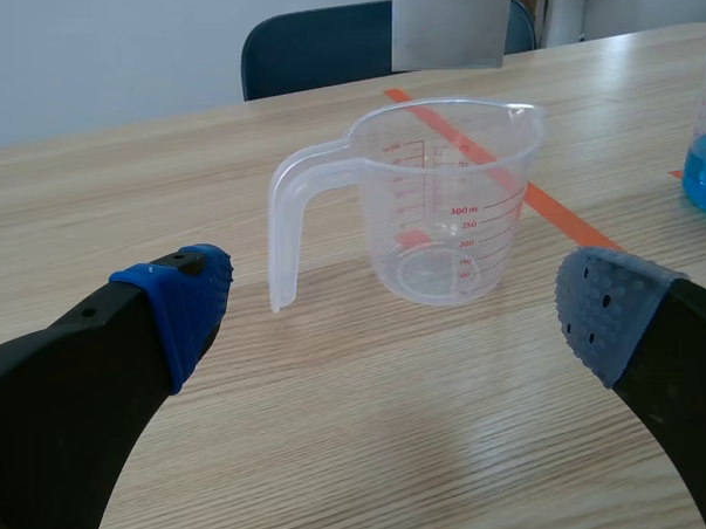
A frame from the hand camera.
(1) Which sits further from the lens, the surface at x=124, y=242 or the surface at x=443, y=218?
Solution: The more distant is the surface at x=124, y=242.
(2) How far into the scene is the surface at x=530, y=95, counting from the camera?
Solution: Close to 0.513 m.
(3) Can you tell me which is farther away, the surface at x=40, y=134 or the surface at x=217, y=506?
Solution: Probably the surface at x=40, y=134.
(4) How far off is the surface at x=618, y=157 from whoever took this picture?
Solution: It's about 0.372 m away.
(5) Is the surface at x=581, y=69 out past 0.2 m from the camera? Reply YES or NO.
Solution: YES
